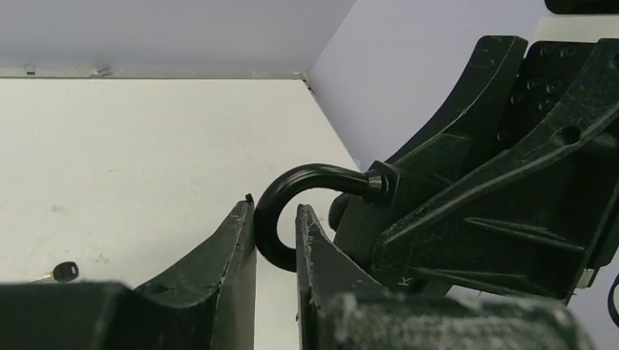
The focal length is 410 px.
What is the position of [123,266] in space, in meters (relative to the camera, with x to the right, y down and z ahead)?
(-0.262, 0.129, 0.560)

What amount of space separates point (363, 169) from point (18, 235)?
71.2cm

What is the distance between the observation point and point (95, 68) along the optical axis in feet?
2.473

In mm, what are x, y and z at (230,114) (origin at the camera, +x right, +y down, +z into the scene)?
(-167, -127, 841)

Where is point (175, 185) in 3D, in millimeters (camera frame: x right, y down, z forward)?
(-226, 17, 676)

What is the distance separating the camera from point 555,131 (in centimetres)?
13.9

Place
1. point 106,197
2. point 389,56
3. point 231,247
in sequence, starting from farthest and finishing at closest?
1. point 389,56
2. point 106,197
3. point 231,247

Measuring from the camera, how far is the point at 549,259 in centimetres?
15.2

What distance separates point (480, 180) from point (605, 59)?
5.9cm

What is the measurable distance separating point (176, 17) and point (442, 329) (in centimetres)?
82.1

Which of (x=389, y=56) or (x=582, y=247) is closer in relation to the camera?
(x=582, y=247)

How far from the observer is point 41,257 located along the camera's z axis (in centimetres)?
51.5

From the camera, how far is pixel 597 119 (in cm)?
13.4

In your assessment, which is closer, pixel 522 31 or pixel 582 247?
pixel 582 247

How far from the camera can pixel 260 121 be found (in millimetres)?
874

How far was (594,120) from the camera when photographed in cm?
13.4

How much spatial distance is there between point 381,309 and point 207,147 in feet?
2.471

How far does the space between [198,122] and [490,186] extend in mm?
711

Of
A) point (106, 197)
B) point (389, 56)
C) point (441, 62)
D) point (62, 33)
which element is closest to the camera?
point (106, 197)

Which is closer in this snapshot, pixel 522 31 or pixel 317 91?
pixel 522 31

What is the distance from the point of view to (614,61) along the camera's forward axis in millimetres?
138

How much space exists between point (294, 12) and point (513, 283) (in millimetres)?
841

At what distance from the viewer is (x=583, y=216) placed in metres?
0.147
